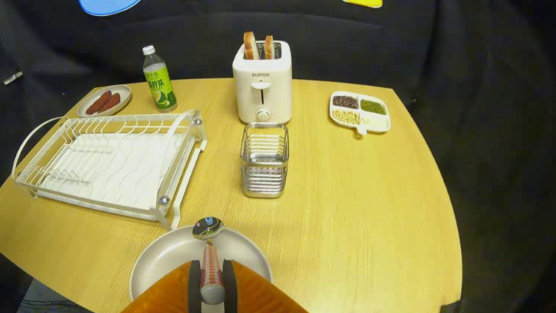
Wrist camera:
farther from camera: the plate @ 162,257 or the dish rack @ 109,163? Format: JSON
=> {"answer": "dish rack"}
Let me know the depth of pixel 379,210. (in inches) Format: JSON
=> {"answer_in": 15.8}
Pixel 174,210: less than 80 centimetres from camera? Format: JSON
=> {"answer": true}
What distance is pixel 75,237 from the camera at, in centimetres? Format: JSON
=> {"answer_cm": 31.7}
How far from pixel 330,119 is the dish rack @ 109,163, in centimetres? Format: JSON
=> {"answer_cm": 53.5}
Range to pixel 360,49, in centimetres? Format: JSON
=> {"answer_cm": 79.5}
